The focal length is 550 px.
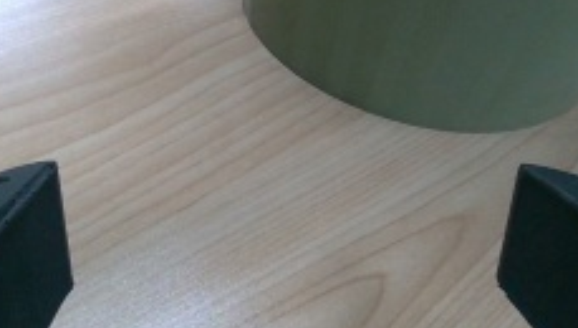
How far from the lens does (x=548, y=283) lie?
9.3 cm

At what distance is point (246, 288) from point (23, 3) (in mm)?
163

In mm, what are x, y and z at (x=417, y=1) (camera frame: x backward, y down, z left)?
(-176, -50, -39)

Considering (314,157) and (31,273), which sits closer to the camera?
(31,273)

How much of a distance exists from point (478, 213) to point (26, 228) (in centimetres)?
14.8

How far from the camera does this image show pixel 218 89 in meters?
0.211

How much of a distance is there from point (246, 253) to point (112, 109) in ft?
0.249

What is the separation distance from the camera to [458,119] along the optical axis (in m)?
0.209

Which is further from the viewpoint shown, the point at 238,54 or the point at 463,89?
the point at 238,54

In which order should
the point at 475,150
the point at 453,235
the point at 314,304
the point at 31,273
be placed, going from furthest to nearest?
the point at 475,150, the point at 453,235, the point at 314,304, the point at 31,273

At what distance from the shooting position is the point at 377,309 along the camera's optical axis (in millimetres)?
156

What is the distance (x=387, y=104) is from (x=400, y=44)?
0.087 feet

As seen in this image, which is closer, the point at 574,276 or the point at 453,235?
the point at 574,276

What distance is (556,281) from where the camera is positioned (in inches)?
3.57

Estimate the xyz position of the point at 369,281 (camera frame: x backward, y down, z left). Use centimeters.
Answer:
(-16.2, 3.5, -2.4)

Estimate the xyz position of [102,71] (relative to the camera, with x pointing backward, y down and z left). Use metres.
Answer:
(-0.208, -0.035, 0.071)

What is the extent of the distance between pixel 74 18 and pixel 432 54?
14.4 cm

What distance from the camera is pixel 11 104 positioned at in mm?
189

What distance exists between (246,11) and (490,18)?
0.108 meters

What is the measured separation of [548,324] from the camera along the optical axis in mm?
92

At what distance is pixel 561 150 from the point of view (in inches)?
8.52

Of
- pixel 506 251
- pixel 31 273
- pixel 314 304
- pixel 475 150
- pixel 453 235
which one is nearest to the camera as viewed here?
pixel 31 273

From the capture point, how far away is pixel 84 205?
0.165m
